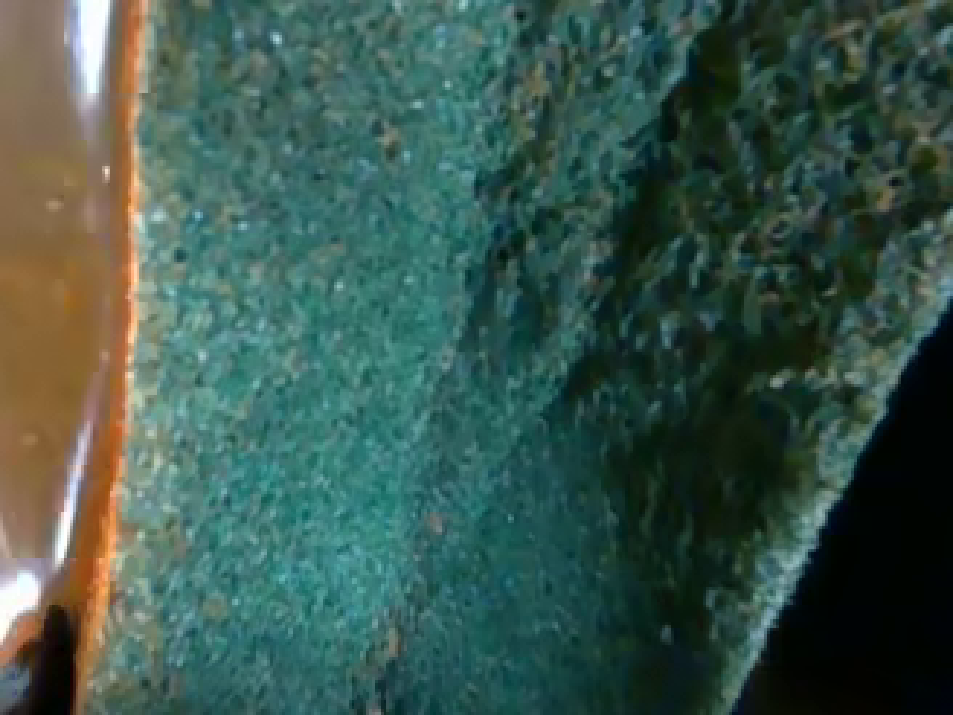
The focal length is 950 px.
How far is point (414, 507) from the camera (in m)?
0.071
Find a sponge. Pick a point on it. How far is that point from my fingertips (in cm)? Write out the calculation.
Where the fingertips would meet: at (337, 673), depth: about 9.5 cm
Sponge: at (518, 338), depth: about 6.7 cm
Forward = object depth - fingertip depth = 6.7 - 9.5 = -2.8 cm
Right of the fingertips: about 1.3 cm
Down from the fingertips: about -3.4 cm
Straight-line distance = sqrt(forward^2 + right^2 + down^2) = sqrt((-2.8)^2 + 1.3^2 + (-3.4)^2) = 4.6 cm
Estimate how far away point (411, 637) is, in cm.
7.5
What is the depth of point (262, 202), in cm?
6.1
